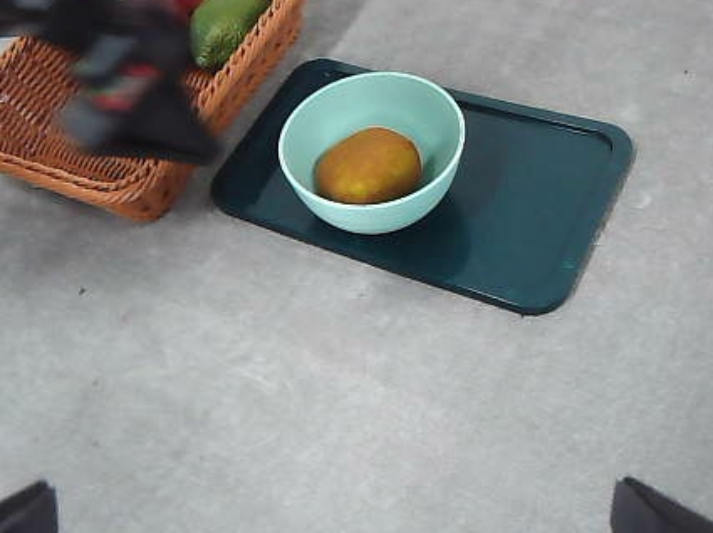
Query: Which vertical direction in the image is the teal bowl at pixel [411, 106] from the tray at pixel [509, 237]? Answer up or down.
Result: up
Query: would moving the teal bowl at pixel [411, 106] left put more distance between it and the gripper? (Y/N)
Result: N
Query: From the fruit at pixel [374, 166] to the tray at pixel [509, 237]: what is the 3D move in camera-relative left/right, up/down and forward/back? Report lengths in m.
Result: right by 0.088 / down by 0.044 / forward by 0.008
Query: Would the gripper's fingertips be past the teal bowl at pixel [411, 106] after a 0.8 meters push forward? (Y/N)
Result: Y
